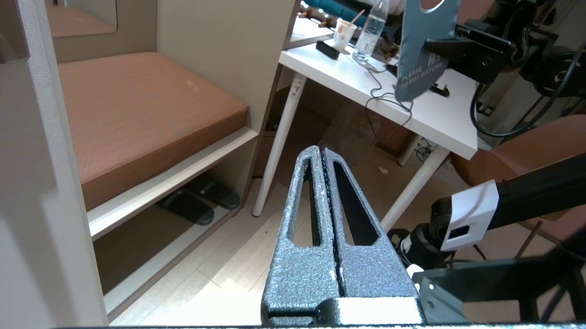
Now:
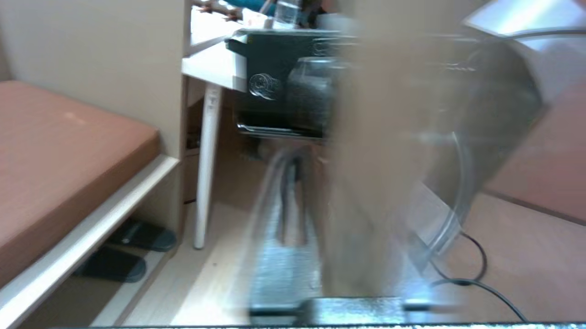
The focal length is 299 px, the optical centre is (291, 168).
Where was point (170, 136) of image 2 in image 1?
[256, 113]
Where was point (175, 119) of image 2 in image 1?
[263, 99]
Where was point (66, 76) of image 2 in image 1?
[192, 53]
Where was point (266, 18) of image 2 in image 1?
[356, 28]
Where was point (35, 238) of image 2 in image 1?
[156, 160]
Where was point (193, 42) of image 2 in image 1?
[292, 39]
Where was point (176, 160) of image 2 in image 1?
[256, 133]
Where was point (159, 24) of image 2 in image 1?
[269, 22]
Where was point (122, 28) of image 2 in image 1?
[242, 22]
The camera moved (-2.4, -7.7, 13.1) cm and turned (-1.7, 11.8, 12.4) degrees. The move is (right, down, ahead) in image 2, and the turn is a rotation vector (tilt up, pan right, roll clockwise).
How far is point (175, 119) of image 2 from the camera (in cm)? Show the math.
Match in image 1: (263, 99)
Lens distortion: small
Without the rotation = (263, 99) rotated by (1.7, -11.8, -12.4) degrees = (182, 101)
Disparity in y = 101 - 119 = -18 px
Pixels from centre = 101 - 168 = -67 px
Depth = (focal length * move down - pixels from centre * move ahead) / disparity = (299 * (-7.7) - (-67) * 13.1) / (-18) = (-2302.3 - (-877.7)) / (-18) = -1424.6 / (-18) = 79.1 cm
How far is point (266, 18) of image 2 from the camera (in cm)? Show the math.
Match in image 1: (356, 28)
Lens distortion: small
Without the rotation = (356, 28) rotated by (1.7, -11.8, -12.4) degrees = (262, 15)
Disparity in x = 262 - 266 = -4 px, too small to triangulate
Depth ≈ 90.1 cm
